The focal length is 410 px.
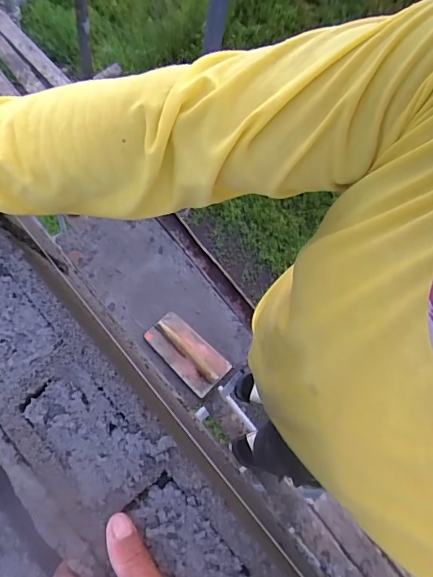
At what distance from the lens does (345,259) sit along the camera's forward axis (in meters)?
0.280

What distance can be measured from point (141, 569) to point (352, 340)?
0.696ft

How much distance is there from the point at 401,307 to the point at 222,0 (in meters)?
0.969

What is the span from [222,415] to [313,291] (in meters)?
1.142

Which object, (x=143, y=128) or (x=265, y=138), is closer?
(x=265, y=138)

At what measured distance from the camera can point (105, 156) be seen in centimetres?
31.8

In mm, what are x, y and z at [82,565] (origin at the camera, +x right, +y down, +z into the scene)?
(-96, 198, 295)

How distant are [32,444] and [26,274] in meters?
0.140

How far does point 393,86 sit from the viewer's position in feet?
0.748

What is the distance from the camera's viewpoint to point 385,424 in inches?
9.91

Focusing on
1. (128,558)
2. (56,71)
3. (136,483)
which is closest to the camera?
(128,558)

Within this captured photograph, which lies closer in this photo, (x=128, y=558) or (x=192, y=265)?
(x=128, y=558)

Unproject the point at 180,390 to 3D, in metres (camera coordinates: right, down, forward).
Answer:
(-0.121, 0.338, 1.368)

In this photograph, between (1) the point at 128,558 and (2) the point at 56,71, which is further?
(2) the point at 56,71

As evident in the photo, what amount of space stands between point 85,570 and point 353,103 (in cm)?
35.9

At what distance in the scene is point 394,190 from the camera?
0.800 ft

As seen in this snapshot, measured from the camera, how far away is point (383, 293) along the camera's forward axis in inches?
9.90

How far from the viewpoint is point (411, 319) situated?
0.236m

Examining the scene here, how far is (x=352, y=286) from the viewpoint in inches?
10.73

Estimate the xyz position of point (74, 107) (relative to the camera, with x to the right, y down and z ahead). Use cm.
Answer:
(-10.6, -13.5, 30.8)

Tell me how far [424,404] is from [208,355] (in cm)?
120.5

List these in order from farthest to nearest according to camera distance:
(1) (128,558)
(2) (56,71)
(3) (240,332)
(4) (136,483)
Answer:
(2) (56,71) > (3) (240,332) > (4) (136,483) > (1) (128,558)

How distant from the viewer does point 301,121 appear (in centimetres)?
25.9
